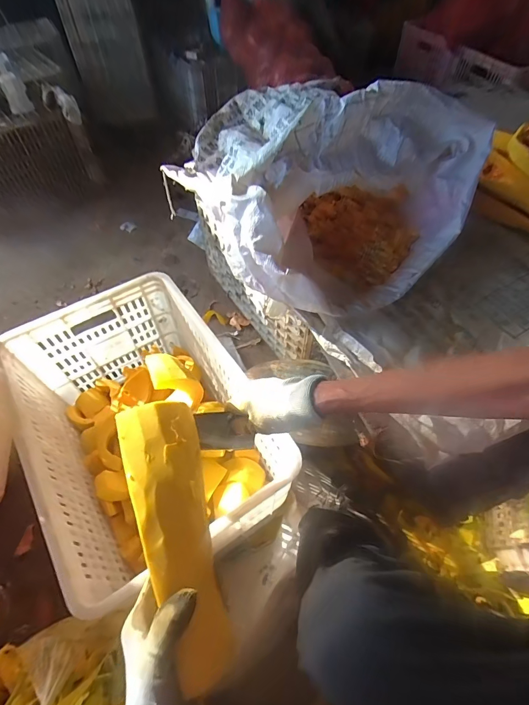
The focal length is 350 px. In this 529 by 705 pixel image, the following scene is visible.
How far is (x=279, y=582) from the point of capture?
2.050 ft

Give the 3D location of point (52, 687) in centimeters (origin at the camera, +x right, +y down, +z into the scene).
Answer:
(-25.0, 39.6, 41.6)

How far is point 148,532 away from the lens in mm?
300

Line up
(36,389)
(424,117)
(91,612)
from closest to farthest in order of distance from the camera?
(91,612) < (424,117) < (36,389)

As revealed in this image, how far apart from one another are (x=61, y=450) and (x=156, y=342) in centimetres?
32.0

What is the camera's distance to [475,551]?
0.66 meters

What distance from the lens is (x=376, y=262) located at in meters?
0.61

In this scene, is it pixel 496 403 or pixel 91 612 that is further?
pixel 91 612

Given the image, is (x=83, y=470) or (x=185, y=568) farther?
(x=83, y=470)

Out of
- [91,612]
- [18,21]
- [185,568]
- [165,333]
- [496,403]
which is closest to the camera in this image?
[185,568]

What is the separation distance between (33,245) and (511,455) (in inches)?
51.78

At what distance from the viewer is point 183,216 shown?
1223mm

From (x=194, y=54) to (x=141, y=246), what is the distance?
661mm

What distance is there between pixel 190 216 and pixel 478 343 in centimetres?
99.9

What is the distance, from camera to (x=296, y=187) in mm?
509

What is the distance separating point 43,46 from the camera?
1.20 meters

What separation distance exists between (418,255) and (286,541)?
1.862 ft

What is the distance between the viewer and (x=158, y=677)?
26.6 cm

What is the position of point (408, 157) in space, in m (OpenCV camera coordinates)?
(0.216, -0.293, 0.526)

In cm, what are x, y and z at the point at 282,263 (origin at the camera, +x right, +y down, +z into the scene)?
(2.5, -12.6, 49.7)

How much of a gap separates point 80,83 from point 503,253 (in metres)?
1.50

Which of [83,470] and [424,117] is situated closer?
[424,117]

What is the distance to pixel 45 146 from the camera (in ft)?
3.31
